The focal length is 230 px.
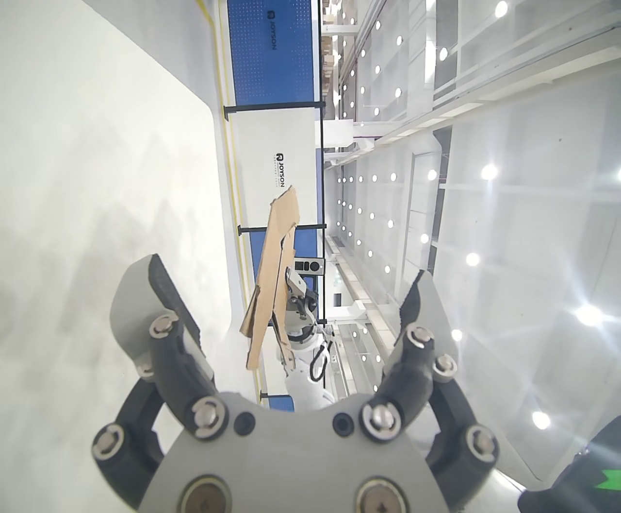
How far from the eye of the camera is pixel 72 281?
0.653 feet

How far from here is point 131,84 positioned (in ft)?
0.886

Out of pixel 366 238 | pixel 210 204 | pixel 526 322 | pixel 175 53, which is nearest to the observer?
pixel 210 204

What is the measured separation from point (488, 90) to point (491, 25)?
1.041 metres

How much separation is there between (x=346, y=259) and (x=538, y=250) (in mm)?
5295

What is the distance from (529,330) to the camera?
11.071ft

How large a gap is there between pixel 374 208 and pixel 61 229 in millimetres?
7835

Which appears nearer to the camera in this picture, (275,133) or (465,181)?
(275,133)

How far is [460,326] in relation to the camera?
181.77 inches

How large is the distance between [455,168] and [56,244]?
5845 millimetres

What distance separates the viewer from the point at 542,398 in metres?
3.143

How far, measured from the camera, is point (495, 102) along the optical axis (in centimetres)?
361.6

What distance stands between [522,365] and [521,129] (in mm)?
3697

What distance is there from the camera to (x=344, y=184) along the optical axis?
791.0 cm

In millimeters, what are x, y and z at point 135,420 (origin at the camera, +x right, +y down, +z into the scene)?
(-50, 50, 68)

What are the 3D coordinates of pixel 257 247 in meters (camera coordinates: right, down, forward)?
(-0.539, -0.177, 3.240)

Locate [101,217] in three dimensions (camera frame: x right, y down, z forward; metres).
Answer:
(-0.204, -0.045, 0.233)

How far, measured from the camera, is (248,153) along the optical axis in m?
2.828

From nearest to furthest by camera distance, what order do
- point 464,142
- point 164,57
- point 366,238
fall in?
point 164,57, point 464,142, point 366,238

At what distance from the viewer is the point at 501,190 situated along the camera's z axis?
3708 millimetres

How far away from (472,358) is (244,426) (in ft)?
19.043

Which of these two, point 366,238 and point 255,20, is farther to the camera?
point 366,238

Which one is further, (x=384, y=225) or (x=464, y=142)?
(x=384, y=225)
